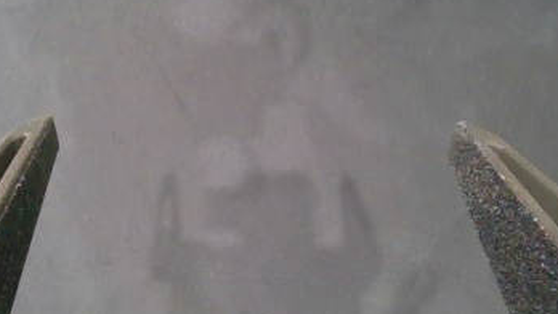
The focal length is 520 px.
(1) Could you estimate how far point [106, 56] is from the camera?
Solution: approx. 30.6 cm
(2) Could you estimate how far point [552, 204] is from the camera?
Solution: approx. 10.5 cm
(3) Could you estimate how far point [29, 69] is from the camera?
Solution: approx. 30.3 cm
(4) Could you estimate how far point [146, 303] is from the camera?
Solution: approx. 31.0 cm
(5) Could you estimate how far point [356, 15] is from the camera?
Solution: approx. 31.4 cm
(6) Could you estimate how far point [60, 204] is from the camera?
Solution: approx. 30.5 cm
